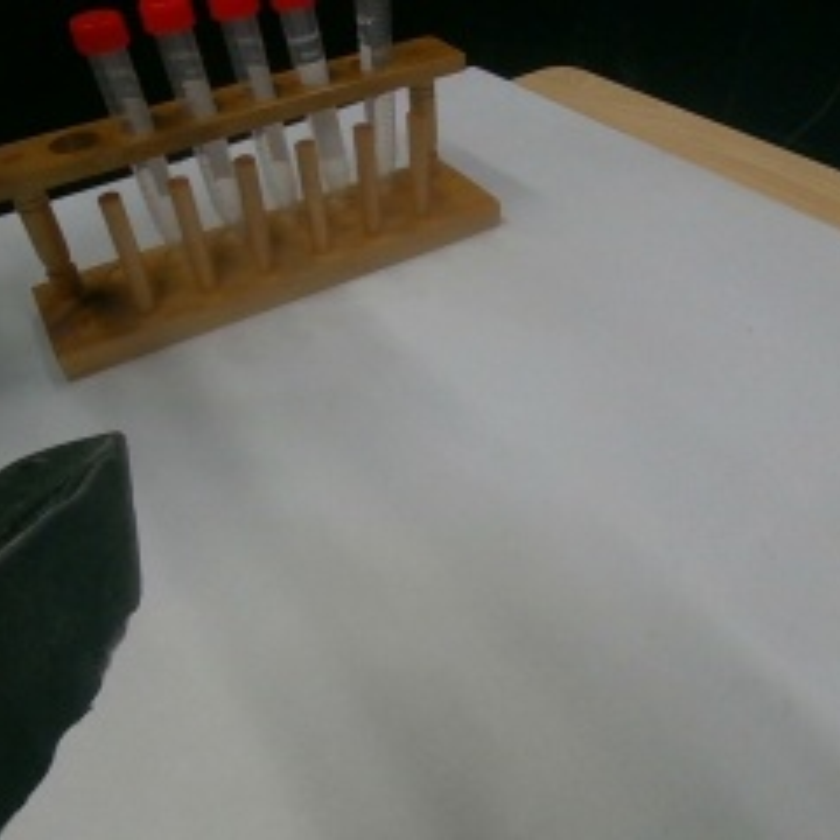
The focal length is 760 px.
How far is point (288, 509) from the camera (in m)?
0.29
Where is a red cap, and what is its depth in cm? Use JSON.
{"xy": [103, 36], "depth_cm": 30.9}
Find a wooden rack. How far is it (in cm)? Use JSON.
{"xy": [127, 306], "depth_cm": 36.6}
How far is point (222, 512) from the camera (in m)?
0.29
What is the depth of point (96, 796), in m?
0.21
